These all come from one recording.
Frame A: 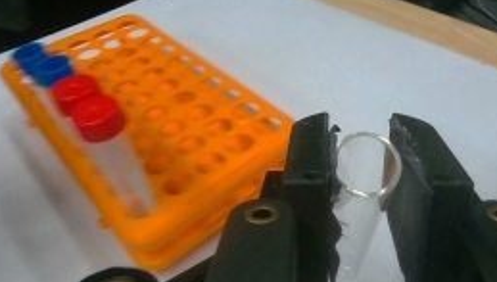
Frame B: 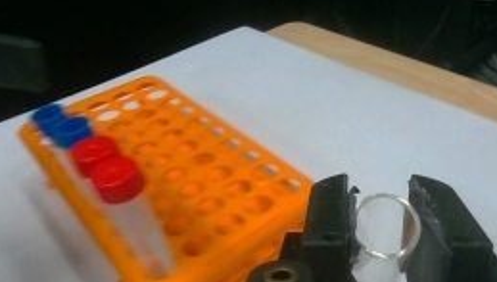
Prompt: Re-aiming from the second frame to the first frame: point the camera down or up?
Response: down

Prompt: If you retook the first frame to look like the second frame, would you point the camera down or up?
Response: up

